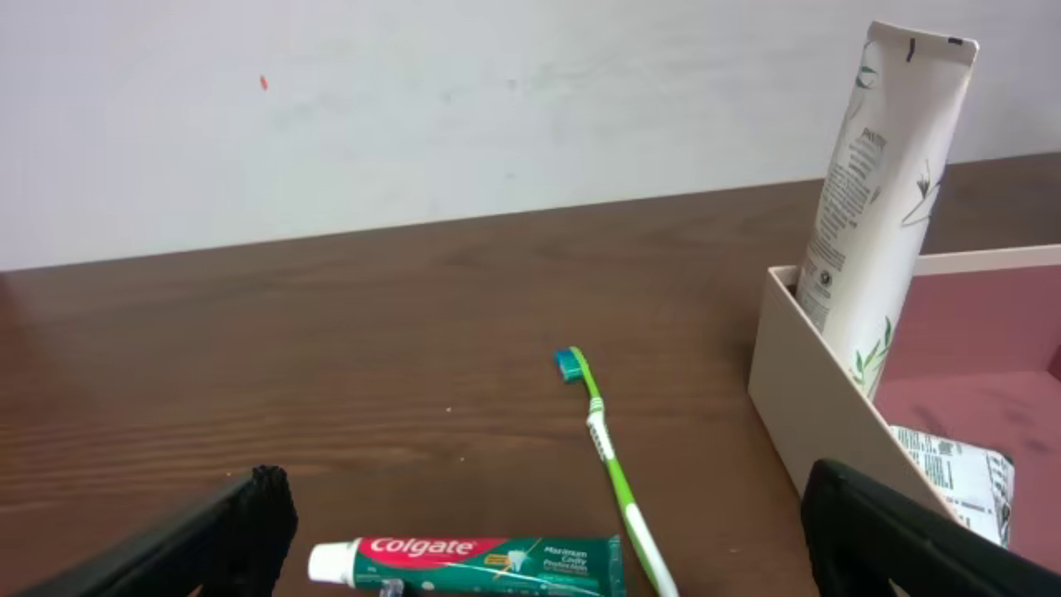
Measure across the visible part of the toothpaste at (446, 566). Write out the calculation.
True span ≈ 14.8 cm
Opposite edges: (309, 566), (620, 566)
Span in the image = 620 - 309 = 311 px
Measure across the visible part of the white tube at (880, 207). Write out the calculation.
True span ≈ 4.6 cm
Opposite edges: (823, 191), (927, 221)
Span in the image = √((927 - 823)² + (221 - 191)²) = 108 px
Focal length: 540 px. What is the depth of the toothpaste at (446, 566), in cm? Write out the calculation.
Distance from the camera = focal length · true span / span in the image = 540 · 14.8 / 311 = 25.7 cm
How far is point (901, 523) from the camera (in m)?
0.071
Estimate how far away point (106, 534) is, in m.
0.298
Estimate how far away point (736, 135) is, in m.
0.600
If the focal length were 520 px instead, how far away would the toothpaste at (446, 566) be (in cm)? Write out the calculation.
Distance from the camera = focal length · true span / span in the image = 520 · 14.8 / 311 = 24.7 cm
